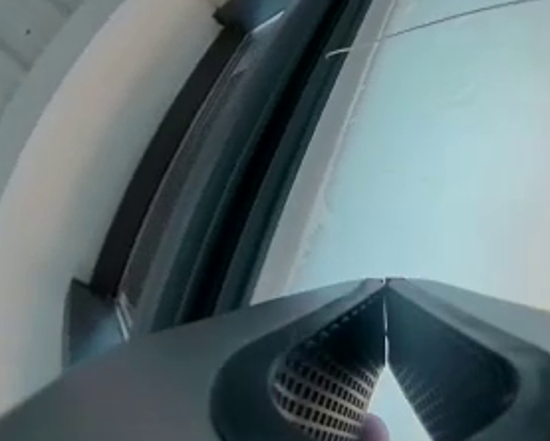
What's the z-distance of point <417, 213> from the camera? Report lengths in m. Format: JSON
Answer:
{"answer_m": 0.196}
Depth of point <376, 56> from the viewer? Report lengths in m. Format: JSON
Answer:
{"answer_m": 0.295}
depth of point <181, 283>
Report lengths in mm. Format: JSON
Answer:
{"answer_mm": 216}
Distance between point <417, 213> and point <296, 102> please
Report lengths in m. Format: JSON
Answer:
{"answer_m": 0.125}
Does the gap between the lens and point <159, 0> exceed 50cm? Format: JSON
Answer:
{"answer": true}
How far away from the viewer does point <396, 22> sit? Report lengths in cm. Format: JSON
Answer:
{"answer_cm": 29.0}
